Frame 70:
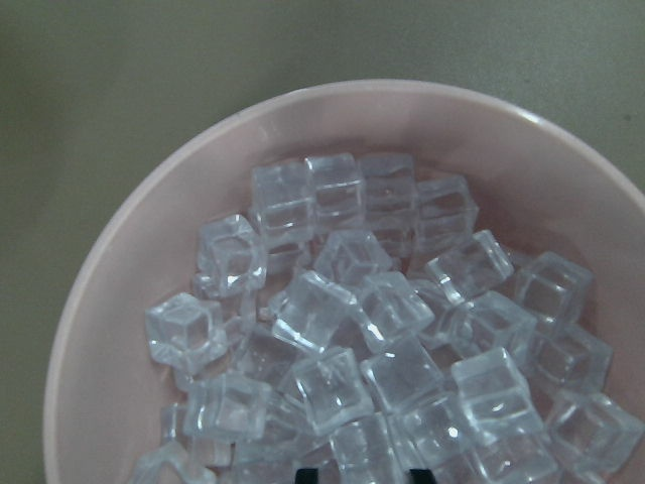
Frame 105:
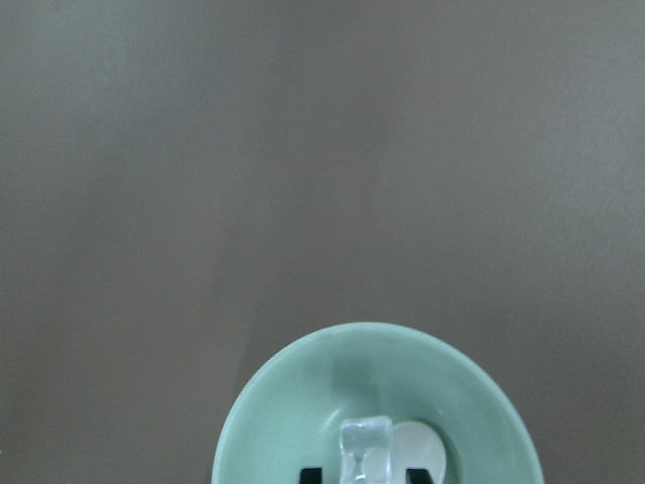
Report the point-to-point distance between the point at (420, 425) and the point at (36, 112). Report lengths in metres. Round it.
Roughly 0.37m.
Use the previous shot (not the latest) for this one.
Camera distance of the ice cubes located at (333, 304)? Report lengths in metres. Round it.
0.17m from the camera.
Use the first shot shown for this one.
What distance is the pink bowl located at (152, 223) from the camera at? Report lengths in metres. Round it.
Depth: 0.15m.
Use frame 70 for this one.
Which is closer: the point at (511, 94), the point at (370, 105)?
The point at (370, 105) is nearer.
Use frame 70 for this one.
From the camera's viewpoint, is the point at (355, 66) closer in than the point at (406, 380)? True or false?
false
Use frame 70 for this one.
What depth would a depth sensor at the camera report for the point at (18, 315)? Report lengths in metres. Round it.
Roughly 0.24m from the viewpoint.
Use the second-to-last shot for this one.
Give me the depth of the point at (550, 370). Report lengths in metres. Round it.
Roughly 0.17m from the viewpoint.
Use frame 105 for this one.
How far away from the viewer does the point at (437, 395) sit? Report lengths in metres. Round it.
Its depth is about 0.21m.
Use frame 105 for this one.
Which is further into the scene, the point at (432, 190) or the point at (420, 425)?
the point at (432, 190)
